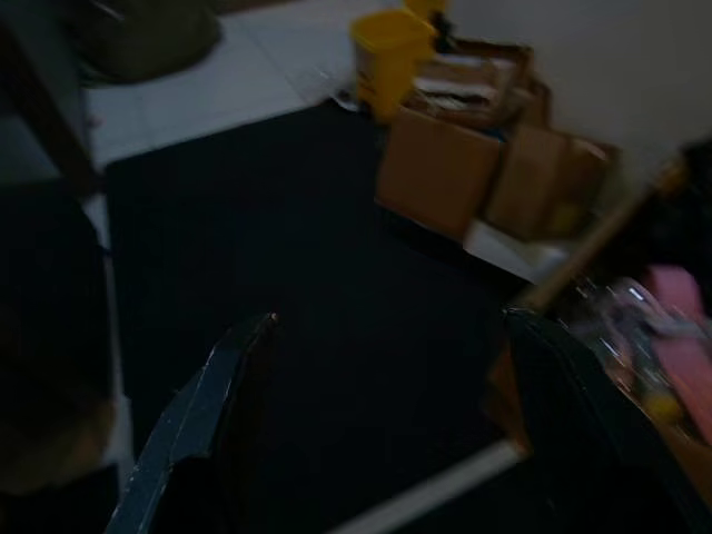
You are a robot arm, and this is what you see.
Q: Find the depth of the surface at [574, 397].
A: By my estimate, the surface at [574, 397] is 7.8 centimetres from the camera.
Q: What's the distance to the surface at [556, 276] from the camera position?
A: The range from the camera to the surface at [556, 276] is 64.3 centimetres.
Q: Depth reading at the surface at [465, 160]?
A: The camera depth at the surface at [465, 160] is 90.2 centimetres.
